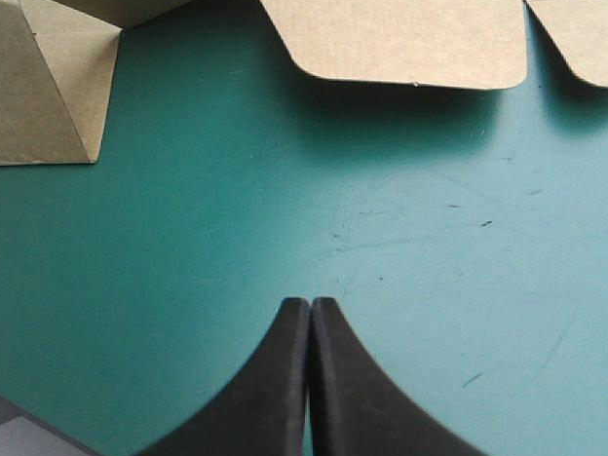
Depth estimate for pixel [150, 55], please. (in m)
0.315 m

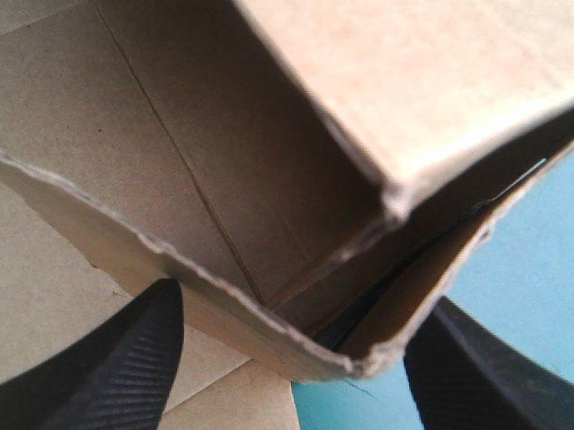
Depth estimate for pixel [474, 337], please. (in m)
0.092 m

